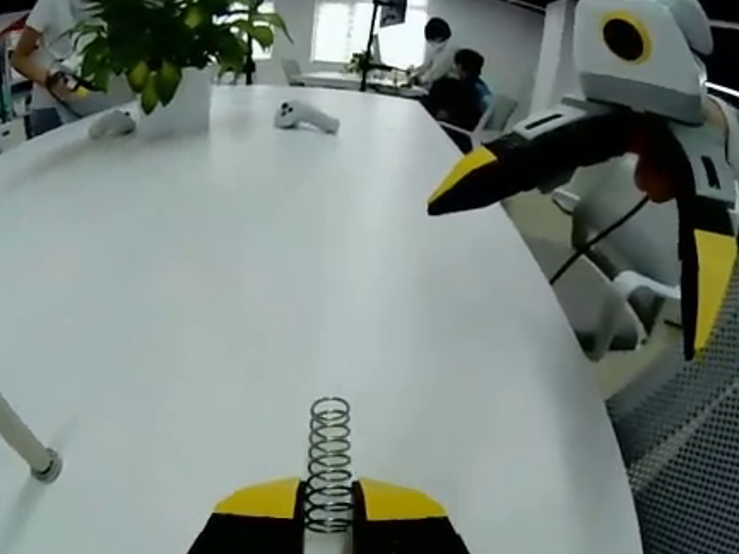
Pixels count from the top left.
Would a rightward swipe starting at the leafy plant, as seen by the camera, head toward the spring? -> yes
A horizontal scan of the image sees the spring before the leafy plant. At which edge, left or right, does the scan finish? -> left
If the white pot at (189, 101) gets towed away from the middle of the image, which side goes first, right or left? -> left
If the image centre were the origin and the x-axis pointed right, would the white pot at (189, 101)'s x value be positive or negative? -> negative
